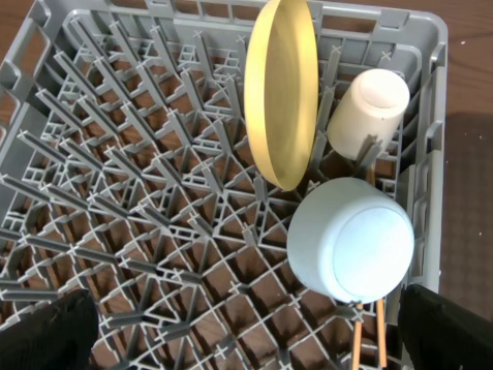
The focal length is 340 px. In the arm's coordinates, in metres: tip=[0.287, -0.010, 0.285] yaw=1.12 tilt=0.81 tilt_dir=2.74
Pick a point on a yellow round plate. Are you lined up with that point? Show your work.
Yellow round plate: pixel (280, 91)
Where the gripper would land if lowered straight down: (256, 307)
Error right in the image ≈ 0.027 m
Error up in the image ≈ 0.208 m
Image right, in the arm's axes = (cos(yaw), sin(yaw)) = (cos(1.12), sin(1.12)) = (0.436, 0.900)
Image up, in the arm's axes = (-sin(yaw), cos(yaw)) = (-0.900, 0.436)
Move = error right × image right + error up × image up = 0.027 × (0.436, 0.900) + 0.208 × (-0.900, 0.436) = (-0.175, 0.115) m
Target = tip + move = (0.287, -0.010) + (-0.175, 0.115) = (0.112, 0.105) m
Length of the move = √((-0.175)² + 0.115²) = 0.209 m
Lined up (within 0.02 m)? 0.209 ≥ 0.02, so no
